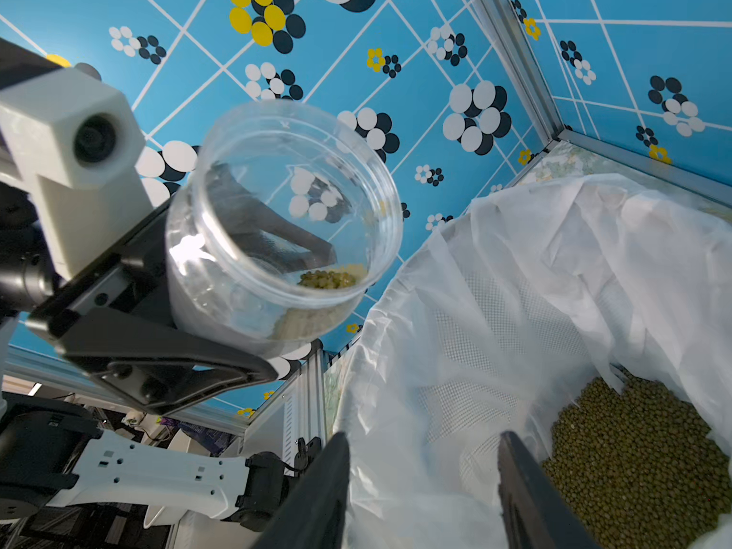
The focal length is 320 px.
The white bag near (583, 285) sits 21.9 centimetres from the camera.
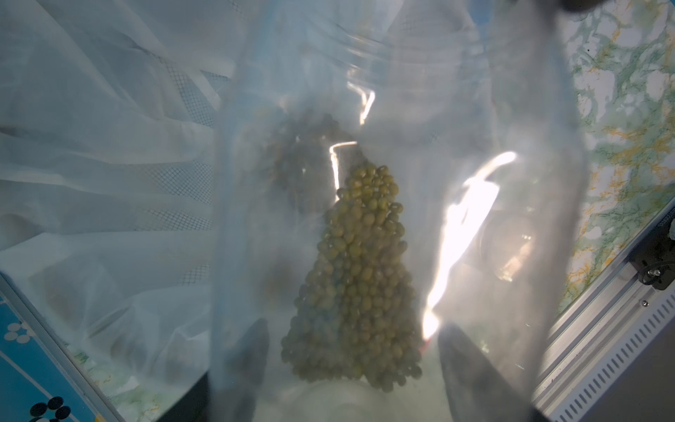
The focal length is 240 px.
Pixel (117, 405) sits 35.4 centimetres from the camera.
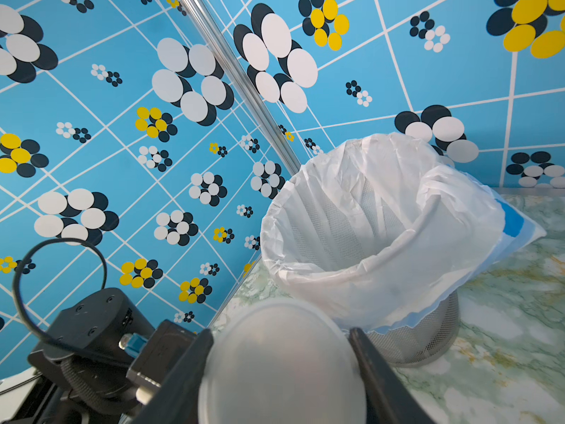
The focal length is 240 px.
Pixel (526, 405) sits 29.6 centimetres from the camera.
